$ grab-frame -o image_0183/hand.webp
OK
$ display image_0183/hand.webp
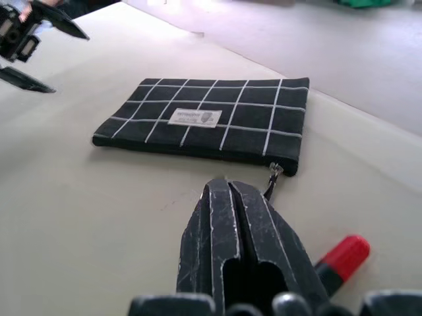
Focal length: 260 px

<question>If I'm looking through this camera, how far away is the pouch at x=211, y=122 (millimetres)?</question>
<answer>About 254 mm</answer>
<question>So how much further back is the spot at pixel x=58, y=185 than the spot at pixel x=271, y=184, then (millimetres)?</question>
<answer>About 50 mm</answer>
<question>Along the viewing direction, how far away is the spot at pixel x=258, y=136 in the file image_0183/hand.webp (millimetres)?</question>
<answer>About 229 mm</answer>
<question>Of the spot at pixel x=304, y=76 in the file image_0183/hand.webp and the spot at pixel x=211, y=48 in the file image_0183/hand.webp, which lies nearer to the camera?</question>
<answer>The spot at pixel x=304, y=76 in the file image_0183/hand.webp</answer>
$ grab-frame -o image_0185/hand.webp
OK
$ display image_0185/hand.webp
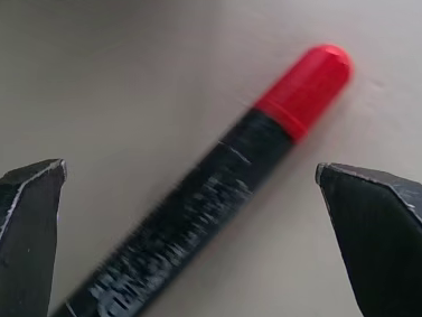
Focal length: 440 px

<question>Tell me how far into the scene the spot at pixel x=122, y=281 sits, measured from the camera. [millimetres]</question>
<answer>About 120 mm</answer>
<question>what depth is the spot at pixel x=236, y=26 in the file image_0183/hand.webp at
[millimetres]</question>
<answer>About 422 mm</answer>
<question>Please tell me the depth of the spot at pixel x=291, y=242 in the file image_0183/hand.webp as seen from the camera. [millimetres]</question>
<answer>About 62 mm</answer>
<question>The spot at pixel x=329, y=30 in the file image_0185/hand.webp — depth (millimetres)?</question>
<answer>About 138 mm</answer>
